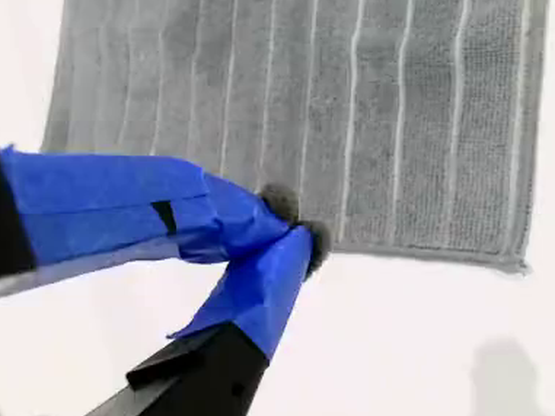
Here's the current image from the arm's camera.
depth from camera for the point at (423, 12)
26.4 centimeters from the camera.
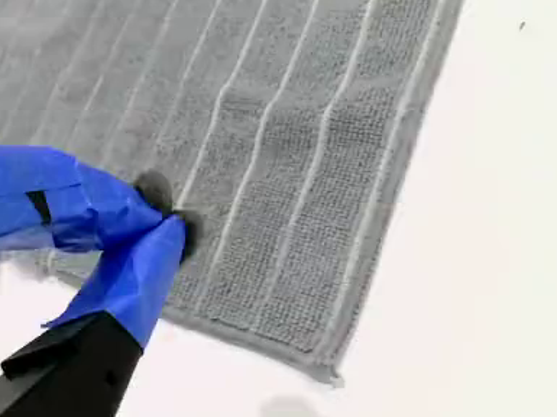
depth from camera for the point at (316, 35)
24.7 centimeters from the camera.
